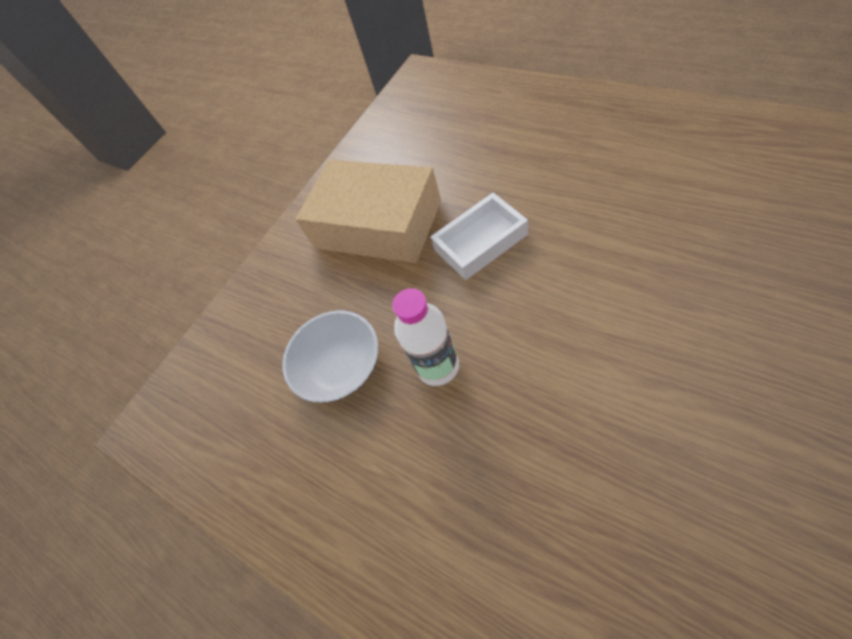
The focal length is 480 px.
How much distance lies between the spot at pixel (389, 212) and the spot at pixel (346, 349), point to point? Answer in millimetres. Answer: 176 millimeters
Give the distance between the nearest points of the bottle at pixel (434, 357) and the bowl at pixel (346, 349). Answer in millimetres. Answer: 37 millimeters
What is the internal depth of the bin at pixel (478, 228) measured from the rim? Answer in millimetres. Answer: 21 millimeters
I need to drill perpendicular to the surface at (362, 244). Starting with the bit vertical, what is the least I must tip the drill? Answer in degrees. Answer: 90 deg
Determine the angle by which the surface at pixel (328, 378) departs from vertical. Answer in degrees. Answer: 89 deg
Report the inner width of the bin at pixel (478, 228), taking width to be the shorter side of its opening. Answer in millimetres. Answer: 54 millimeters
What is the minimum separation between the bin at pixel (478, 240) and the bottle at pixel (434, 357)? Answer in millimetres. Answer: 92 millimeters
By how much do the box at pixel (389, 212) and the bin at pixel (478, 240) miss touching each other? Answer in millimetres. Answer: 18 millimeters
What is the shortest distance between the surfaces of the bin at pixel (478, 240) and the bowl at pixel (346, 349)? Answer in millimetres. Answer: 127 millimeters
